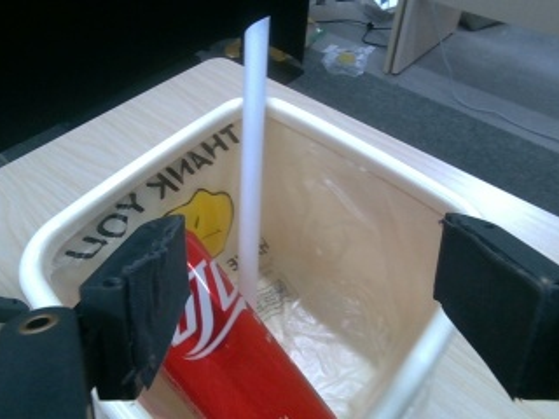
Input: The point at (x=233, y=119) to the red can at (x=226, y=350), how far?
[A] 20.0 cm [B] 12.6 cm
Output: B
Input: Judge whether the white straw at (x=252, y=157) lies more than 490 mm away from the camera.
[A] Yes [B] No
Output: B
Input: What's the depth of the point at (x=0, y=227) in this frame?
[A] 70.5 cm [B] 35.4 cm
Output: B
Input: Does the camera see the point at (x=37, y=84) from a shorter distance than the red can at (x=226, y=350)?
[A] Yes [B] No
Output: B
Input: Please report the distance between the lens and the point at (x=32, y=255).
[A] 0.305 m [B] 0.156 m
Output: B
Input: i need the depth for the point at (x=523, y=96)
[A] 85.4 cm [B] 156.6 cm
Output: B
